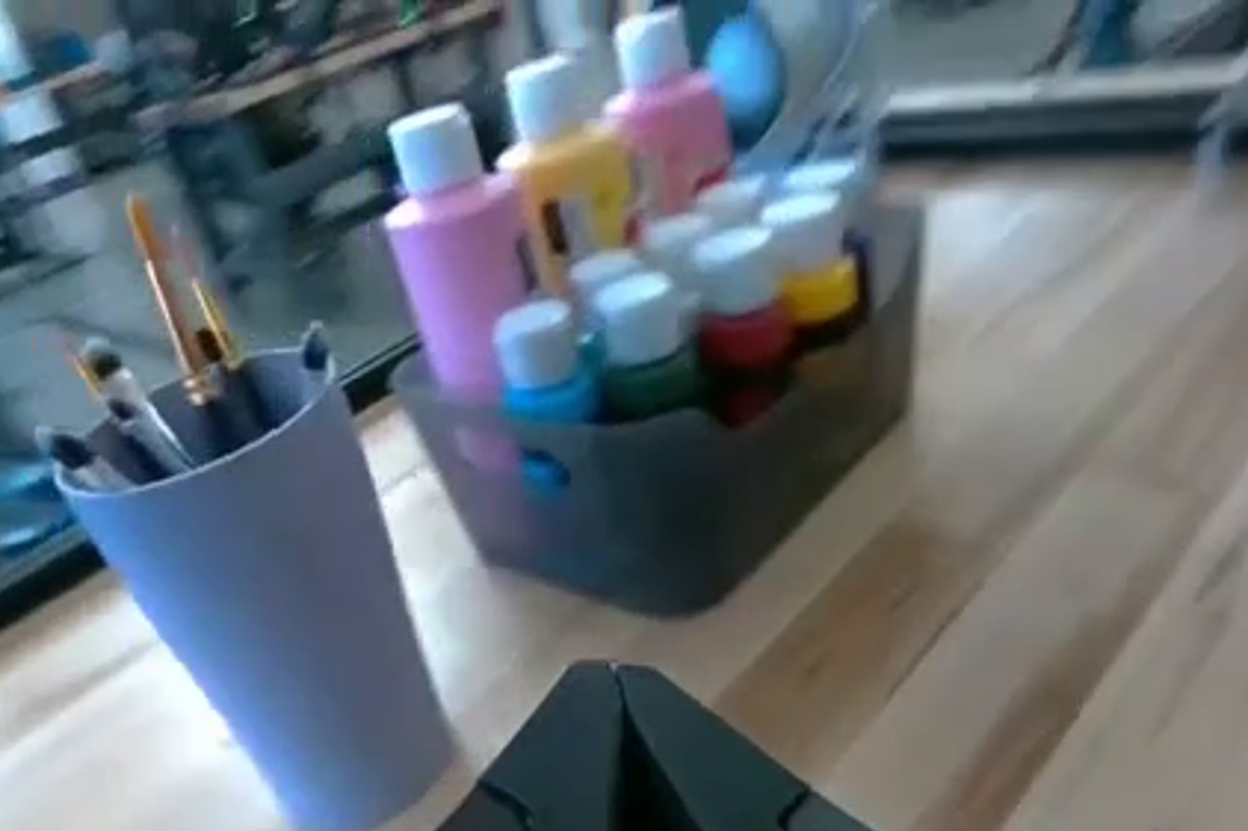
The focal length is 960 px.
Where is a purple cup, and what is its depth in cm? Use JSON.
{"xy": [279, 604], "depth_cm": 24.2}
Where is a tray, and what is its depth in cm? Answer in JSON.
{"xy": [675, 516], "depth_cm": 31.1}
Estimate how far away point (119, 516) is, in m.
0.220
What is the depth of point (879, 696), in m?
0.282
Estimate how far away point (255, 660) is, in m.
0.248
